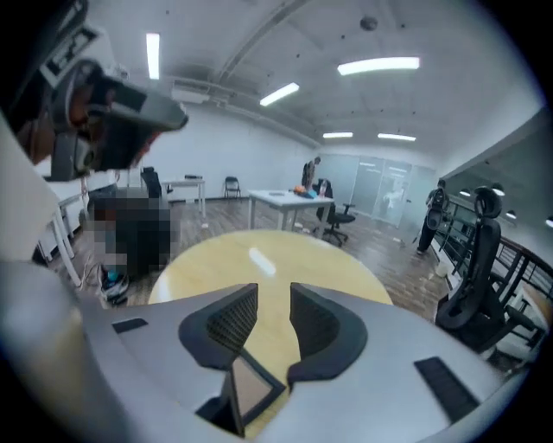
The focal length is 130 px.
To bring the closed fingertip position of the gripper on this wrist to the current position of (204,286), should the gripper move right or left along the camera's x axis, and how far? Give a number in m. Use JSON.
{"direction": "left", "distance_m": 0.155}

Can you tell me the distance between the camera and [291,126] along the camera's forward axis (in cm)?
441.0

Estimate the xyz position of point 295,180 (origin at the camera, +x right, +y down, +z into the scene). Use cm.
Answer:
(96.9, -185.9, 606.7)

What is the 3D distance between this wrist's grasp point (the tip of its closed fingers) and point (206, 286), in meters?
0.237

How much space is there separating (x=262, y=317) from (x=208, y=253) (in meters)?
0.259

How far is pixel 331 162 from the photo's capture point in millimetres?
5556

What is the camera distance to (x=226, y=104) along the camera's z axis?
2775 millimetres

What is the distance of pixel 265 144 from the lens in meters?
4.535

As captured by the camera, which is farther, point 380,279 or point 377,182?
point 377,182

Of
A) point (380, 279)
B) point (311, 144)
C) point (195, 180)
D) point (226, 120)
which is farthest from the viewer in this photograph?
point (311, 144)

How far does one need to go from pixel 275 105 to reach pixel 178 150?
3446mm

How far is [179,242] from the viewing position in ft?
5.172

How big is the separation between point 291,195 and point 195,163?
3.498m

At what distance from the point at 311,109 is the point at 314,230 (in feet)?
15.336

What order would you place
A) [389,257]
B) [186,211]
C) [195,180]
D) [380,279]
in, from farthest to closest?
[186,211] → [195,180] → [389,257] → [380,279]

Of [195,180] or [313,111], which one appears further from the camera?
[313,111]

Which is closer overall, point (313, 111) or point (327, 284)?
point (327, 284)

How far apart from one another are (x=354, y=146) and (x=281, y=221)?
230.12 inches

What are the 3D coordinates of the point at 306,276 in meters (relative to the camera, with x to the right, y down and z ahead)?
(0.086, 0.157, 0.334)

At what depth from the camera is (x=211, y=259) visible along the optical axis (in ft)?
1.160

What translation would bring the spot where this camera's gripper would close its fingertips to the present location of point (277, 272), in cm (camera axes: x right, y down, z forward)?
(1.5, 9.3, 23.3)

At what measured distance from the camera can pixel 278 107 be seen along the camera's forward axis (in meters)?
3.740

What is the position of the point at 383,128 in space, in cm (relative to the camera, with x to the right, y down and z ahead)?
(423.7, -354.6, 358.7)

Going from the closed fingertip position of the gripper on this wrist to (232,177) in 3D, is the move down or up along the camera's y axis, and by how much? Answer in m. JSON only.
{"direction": "up", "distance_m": 1.425}

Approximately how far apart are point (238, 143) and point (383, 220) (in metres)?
6.091

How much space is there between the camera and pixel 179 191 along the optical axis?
3.248m

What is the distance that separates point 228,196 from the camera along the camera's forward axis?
4375 millimetres
